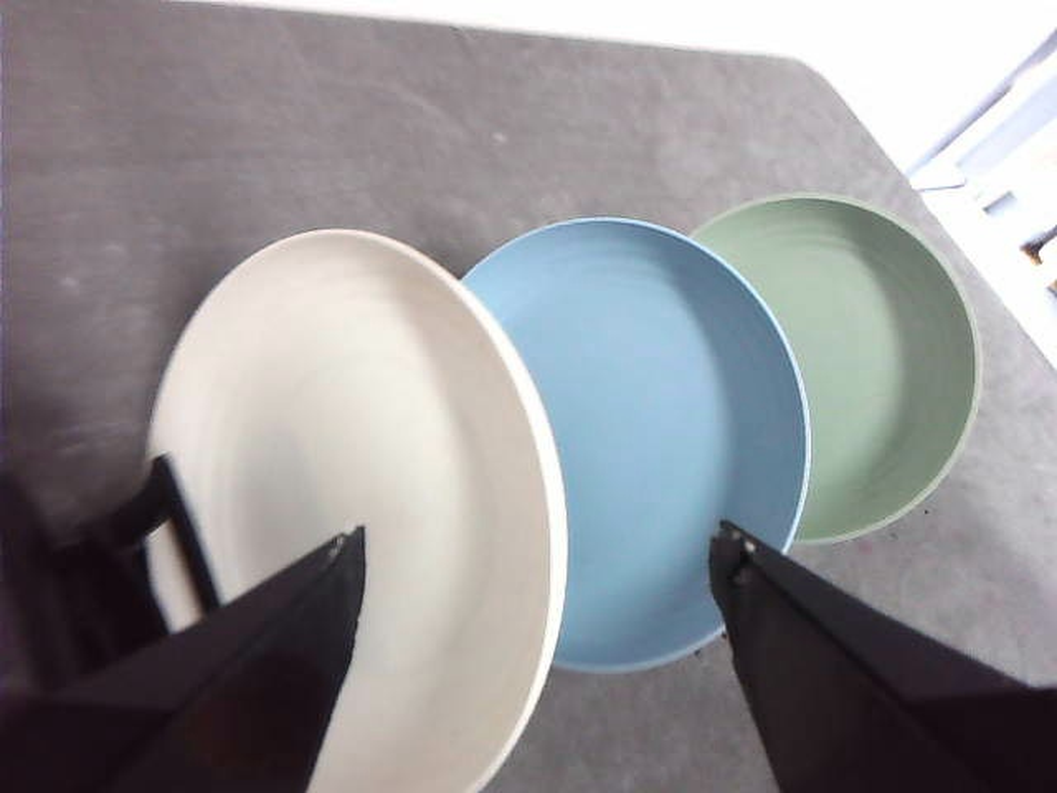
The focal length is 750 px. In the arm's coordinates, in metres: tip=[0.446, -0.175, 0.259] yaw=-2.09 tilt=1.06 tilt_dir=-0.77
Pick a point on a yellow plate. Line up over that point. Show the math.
Yellow plate: pixel (355, 498)
Spot straight below the gripper: (294, 791)
Error right in the picture: about -0.011 m, ignoring height (the point only appears right of the landing spot because of the viewpoint)
Error up in the picture: about 0.085 m
Picture right, in the arm's axes = (cos(yaw), sin(yaw)) = (cos(-2.09), sin(-2.09)) = (-0.496, -0.868)
Picture up, in the arm's axes = (-sin(yaw), cos(yaw)) = (0.868, -0.496)
Move = error right * picture right + error up * picture up = -0.011 * (-0.496, -0.868) + 0.085 * (0.868, -0.496) = (0.079, -0.033) m
Goal = tip + move = (0.446, -0.175) + (0.079, -0.033) = (0.525, -0.208) m
Length of the move = sqrt(0.079^2 + (-0.033)^2) = 0.086 m
Lined up before moving (within 0.02 m)? 0.086 >= 0.02, so no
